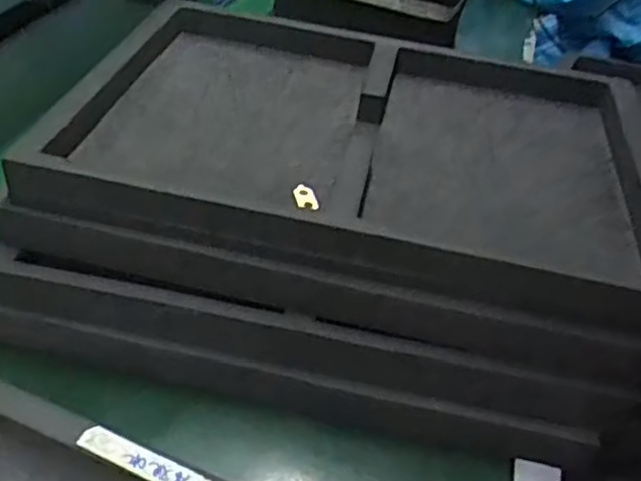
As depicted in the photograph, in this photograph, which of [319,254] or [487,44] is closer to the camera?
[319,254]

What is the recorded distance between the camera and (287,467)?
1.445ft

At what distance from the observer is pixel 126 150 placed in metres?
0.480

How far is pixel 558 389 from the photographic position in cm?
42.5

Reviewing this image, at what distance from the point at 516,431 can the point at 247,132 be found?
0.937 feet

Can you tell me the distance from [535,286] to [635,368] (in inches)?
3.65

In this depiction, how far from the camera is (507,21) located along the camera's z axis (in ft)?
3.442

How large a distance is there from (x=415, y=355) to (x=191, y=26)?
372 millimetres

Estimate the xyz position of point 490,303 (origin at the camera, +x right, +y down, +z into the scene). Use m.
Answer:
(0.103, 0.038, 0.407)

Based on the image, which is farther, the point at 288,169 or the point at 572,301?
the point at 288,169

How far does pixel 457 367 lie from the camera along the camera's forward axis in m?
0.431

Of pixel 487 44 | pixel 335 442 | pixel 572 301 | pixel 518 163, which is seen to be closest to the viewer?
pixel 572 301

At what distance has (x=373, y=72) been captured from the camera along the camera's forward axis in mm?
544

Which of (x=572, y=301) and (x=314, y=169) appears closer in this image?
(x=572, y=301)

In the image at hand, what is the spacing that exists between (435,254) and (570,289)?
8.0cm

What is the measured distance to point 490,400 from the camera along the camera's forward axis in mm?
435

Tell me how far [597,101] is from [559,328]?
0.829 ft

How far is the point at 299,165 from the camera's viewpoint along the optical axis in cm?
47.9

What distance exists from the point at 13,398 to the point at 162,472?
4.18 inches

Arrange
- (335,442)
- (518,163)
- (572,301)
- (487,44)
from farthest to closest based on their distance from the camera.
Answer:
(487,44) > (518,163) > (335,442) > (572,301)

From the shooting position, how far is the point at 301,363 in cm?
45.2

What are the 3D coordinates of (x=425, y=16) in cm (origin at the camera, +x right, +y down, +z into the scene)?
(13.2, -28.2, 84.0)

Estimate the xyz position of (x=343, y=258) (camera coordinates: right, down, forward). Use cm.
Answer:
(1.4, 1.1, 40.8)
